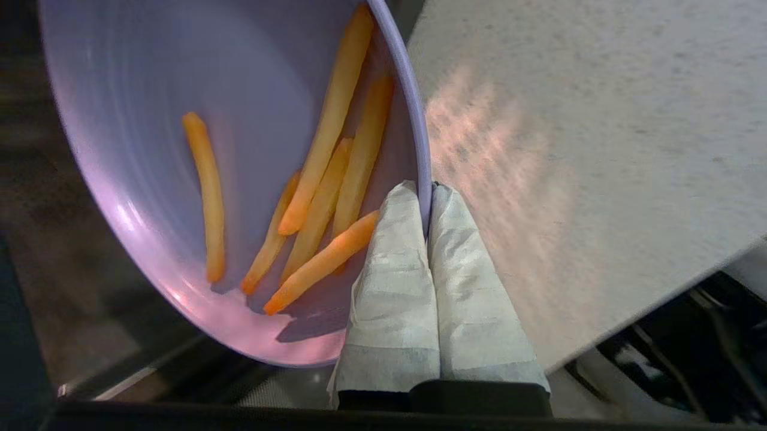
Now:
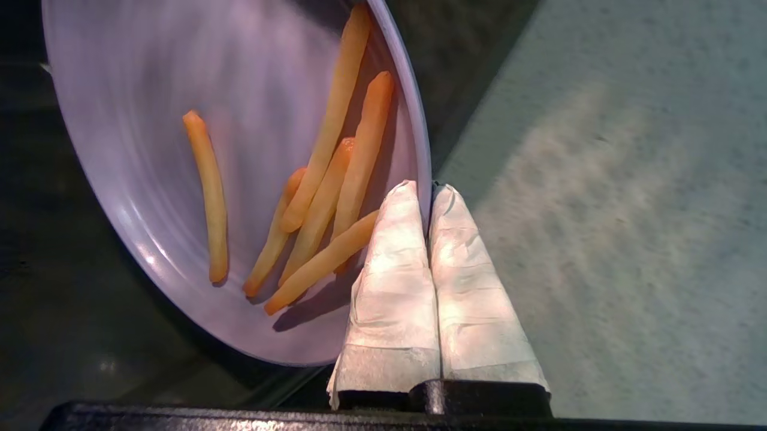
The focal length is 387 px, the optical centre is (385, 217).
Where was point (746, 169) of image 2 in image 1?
[549, 121]
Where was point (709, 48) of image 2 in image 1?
[521, 44]
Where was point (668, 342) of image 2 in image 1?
[521, 240]
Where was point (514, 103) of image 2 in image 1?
[418, 81]
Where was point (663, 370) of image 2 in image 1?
[521, 260]
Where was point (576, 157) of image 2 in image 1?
[458, 117]
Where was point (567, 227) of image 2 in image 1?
[457, 166]
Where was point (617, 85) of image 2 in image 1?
[476, 68]
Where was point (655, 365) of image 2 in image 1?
[516, 257]
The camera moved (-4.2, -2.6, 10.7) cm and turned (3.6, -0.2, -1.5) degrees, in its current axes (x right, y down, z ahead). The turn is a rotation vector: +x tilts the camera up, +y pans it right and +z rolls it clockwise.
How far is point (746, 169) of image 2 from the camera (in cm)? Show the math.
In image 1: (549, 121)
Lens distortion: small
With the camera's turn undone = (549, 121) rotated by (-3.6, 0.2, 1.5) degrees = (551, 151)
Parallax in x = 551 - 746 = -195 px
Pixels from centre = 551 - 385 = 166 px
Depth = (focal length * move right - pixels from centre * move ahead) / parallax = (387 * (-4.2) - 166 * 10.7) / (-195) = (-1625.4 - 1776.2) / (-195) = -3401.6 / (-195) = 17.4 cm
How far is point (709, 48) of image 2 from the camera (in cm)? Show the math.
In image 1: (521, 44)
Lens distortion: small
With the camera's turn undone = (521, 44) rotated by (-3.6, 0.2, 1.5) degrees = (523, 76)
Parallax in x = 523 - 709 = -186 px
Pixels from centre = 523 - 385 = 138 px
Depth = (focal length * move right - pixels from centre * move ahead) / parallax = (387 * (-4.2) - 138 * 10.7) / (-186) = (-1625.4 - 1476.6) / (-186) = -3102 / (-186) = 16.7 cm
